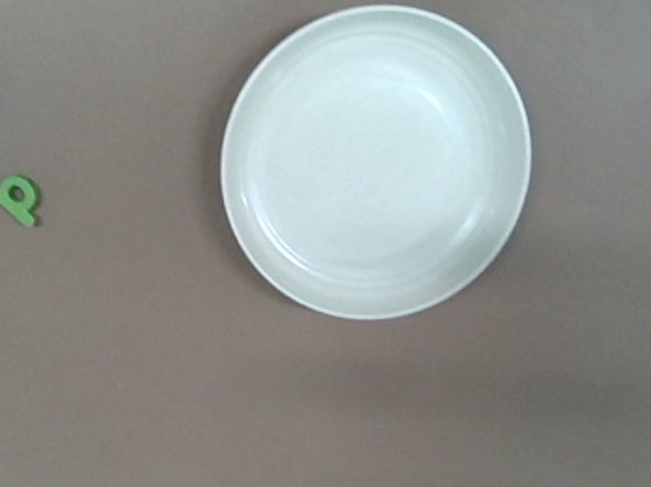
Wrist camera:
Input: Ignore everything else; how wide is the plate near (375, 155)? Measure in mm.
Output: It's about 196 mm across.
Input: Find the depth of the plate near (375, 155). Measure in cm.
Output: That's 47.6 cm.
